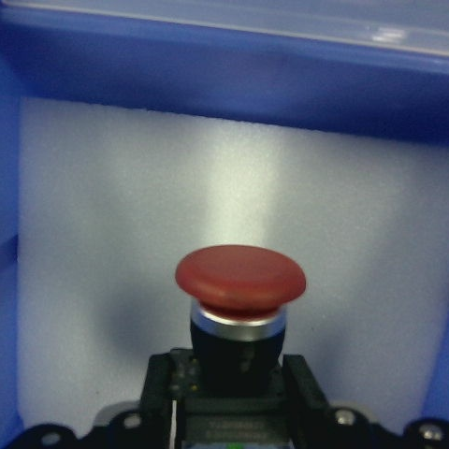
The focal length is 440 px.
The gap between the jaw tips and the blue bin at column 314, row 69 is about 4.4 in.
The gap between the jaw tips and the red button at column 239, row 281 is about 2.0 in.
